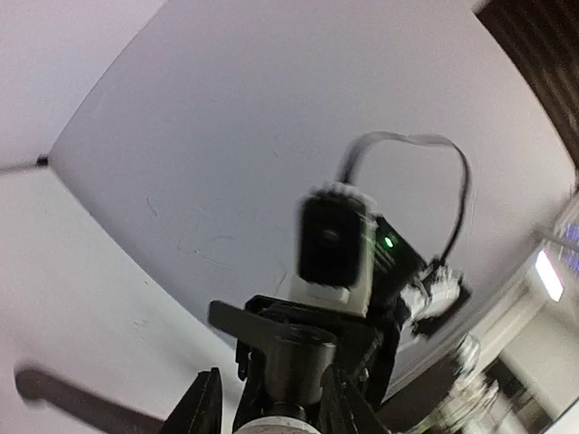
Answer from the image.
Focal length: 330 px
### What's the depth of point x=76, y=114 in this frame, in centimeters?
64.0

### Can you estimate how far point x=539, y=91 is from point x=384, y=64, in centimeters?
199.6

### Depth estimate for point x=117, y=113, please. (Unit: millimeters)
642

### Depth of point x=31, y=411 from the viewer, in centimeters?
25.4

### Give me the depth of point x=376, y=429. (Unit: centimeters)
6.5

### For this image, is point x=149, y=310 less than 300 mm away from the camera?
Nope.

